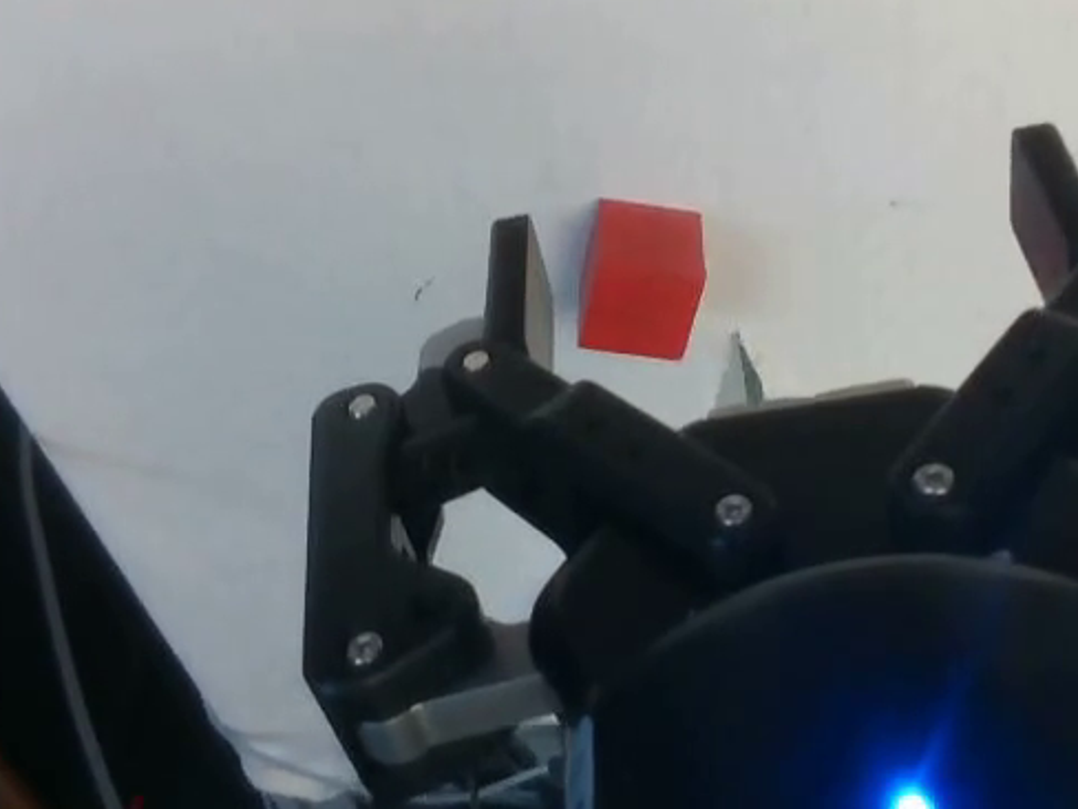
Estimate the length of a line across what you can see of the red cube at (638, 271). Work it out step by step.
Physical size: about 6.8 cm
Endpoints: (628, 354), (647, 205)
Size in the image = sqrt((647 - 628)^2 + (354 - 205)^2) = 150 px
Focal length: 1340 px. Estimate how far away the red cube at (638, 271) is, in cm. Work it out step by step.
Depth = focal length * physical size / size in the image = 1340 * 6.8 / 150 = 60.7 cm
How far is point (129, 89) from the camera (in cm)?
57.7
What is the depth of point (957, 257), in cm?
63.2
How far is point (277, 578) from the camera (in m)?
0.79
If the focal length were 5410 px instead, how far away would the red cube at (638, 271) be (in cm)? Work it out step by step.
Depth = focal length * physical size / size in the image = 5410 * 6.8 / 150 = 245.3 cm
